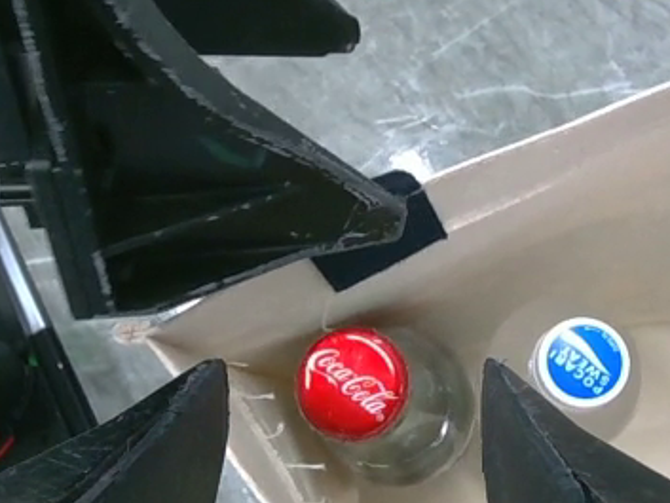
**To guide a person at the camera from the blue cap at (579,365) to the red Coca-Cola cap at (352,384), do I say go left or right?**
Left.

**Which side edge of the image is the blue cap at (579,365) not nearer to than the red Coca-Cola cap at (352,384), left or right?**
Left.

